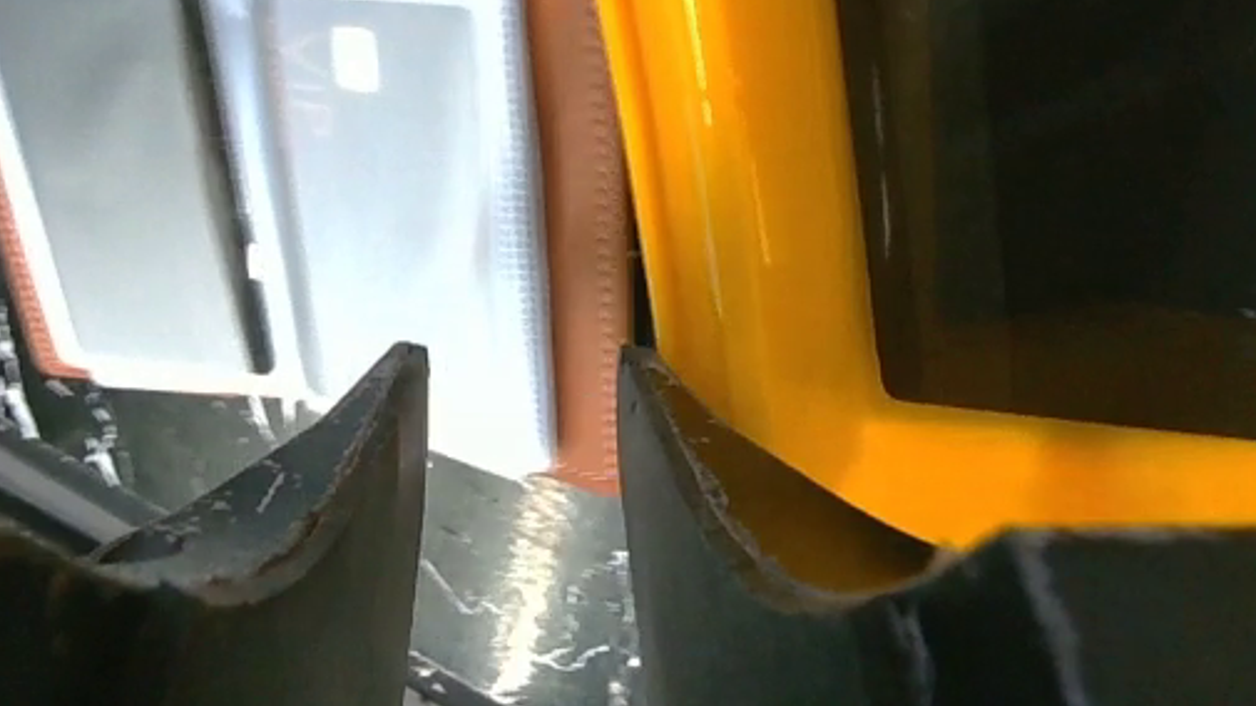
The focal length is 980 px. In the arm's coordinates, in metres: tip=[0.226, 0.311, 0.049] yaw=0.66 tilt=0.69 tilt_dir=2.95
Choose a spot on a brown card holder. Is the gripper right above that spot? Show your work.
Brown card holder: pixel (580, 140)
Spot straight below the gripper: (590, 318)
Offset right in the image ~ 0.000 m
Offset up in the image ~ 0.032 m
Image right, in the arm's axes = (cos(yaw), sin(yaw)) = (cos(0.66), sin(0.66)) = (0.790, 0.613)
Image up, in the arm's axes = (-sin(yaw), cos(yaw)) = (-0.613, 0.790)
Move = offset right * image right + offset up * image up = 0.000 * (0.790, 0.613) + 0.032 * (-0.613, 0.790) = (-0.020, 0.025) m
New position = tip + move = (0.226, 0.311) + (-0.020, 0.025) = (0.206, 0.336) m
Distance to move = sqrt((-0.020)**2 + 0.025**2) = 0.032 m
Lined up (within 0.02 m)? 0.032 >= 0.02, so no
